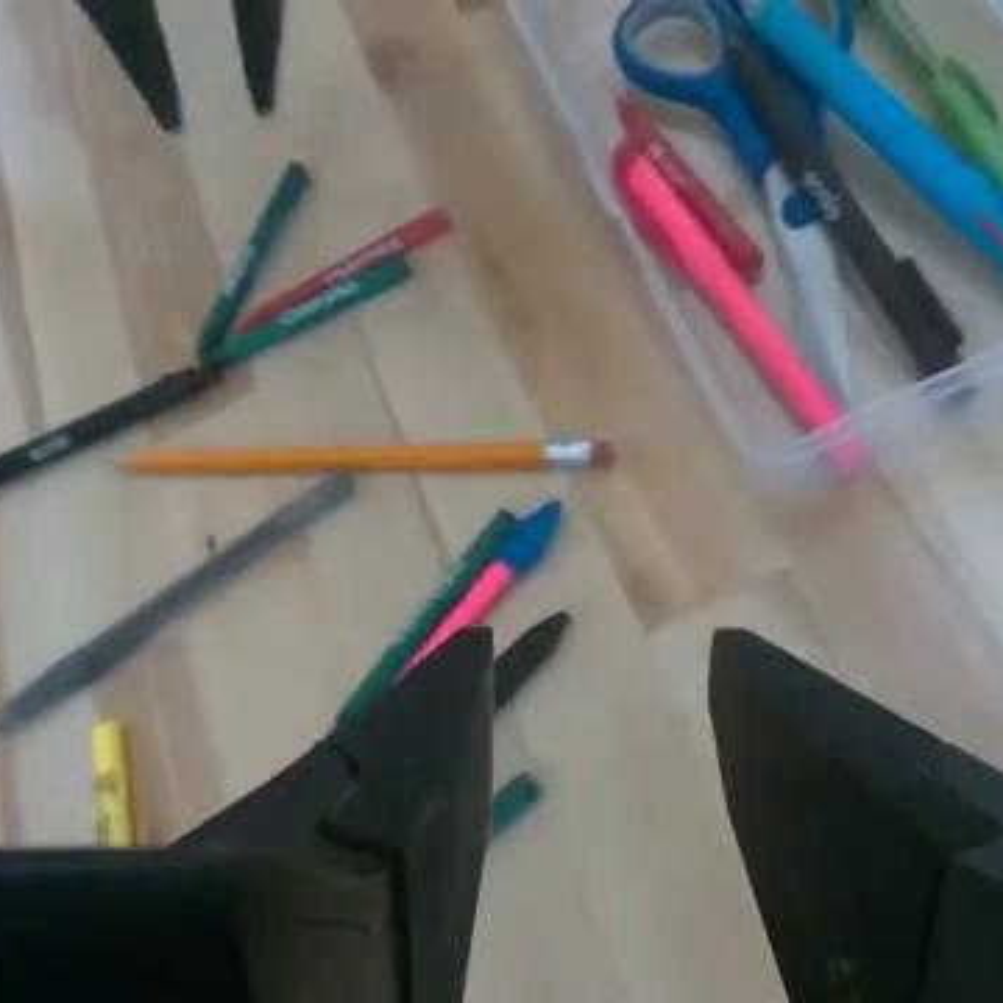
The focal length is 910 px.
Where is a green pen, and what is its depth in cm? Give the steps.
Position in the image: (296, 179)
Opposite edges: (200, 354), (303, 166)
Size in the image = sqrt((303 - 200)**2 + (354 - 166)**2) = 214 px
Real size ~ 8.6 cm
Depth = focal length * real size / size in the image = 910 * 8.6 / 214 = 36.6 cm
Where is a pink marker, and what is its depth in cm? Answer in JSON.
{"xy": [667, 224], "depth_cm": 28.6}
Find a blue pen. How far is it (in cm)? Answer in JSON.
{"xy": [982, 210], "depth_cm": 25.2}
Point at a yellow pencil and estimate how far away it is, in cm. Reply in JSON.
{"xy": [115, 767], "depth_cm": 28.6}
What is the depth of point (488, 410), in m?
0.30
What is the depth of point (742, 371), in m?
0.27
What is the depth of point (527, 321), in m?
0.30
